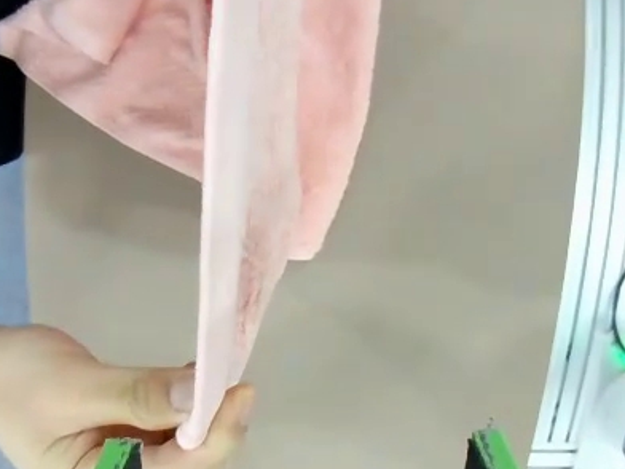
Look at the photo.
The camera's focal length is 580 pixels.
**From the camera, how far is the spot at x=3, y=283?**
approx. 154.2cm

**how far away is the spot at x=389, y=364 from the camera in this shot**
approx. 61.0cm

**Give me the direct distance from the spot at x=415, y=259 to the spot at x=346, y=61.**
approx. 21.1cm

**distance camera the spot at x=346, y=61**
approx. 54.5cm

**Please compute the straight-line distance between the spot at x=434, y=463 and the spot at x=514, y=42.**
approx. 47.5cm

